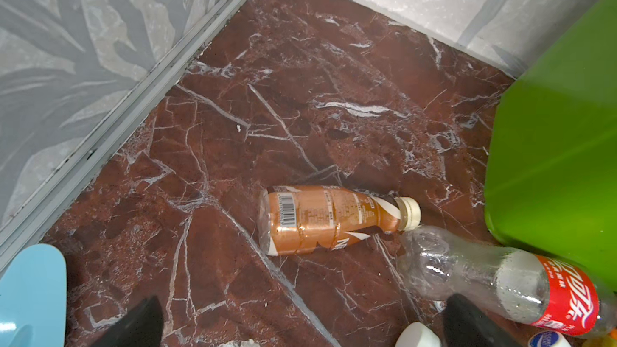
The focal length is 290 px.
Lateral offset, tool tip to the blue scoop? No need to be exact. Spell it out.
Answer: Twenty-three centimetres to the left
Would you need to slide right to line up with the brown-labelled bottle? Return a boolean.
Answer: True
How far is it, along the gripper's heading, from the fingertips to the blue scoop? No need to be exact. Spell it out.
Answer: Nine centimetres
